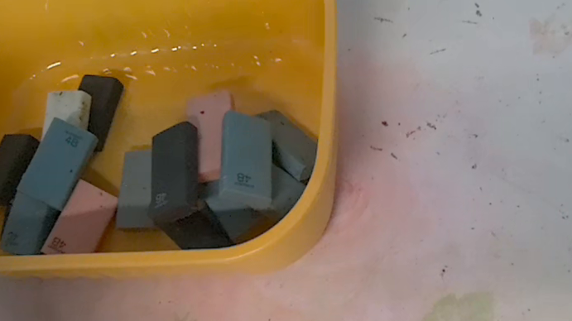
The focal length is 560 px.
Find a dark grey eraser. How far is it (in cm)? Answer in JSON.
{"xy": [294, 144], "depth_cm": 30.7}
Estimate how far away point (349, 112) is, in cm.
32.9
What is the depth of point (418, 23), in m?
0.34
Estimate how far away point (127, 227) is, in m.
0.32
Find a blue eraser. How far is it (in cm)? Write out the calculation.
Location: (244, 130)
Endpoints: (239, 209), (253, 116)
Size in pixels = sqrt((253 - 239)^2 + (209 - 116)^2) = 94 px
Real size ≈ 4.7 cm
Depth = focal length * real size / size in pixels = 560 * 4.7 / 94 = 28.0 cm
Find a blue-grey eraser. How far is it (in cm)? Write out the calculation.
Location: (68, 144)
Endpoints: (40, 200), (76, 127)
Size in pixels = sqrt((76 - 40)^2 + (200 - 127)^2) = 81 px
Real size ≈ 4.4 cm
Depth = focal length * real size / size in pixels = 560 * 4.4 / 81 = 30.4 cm
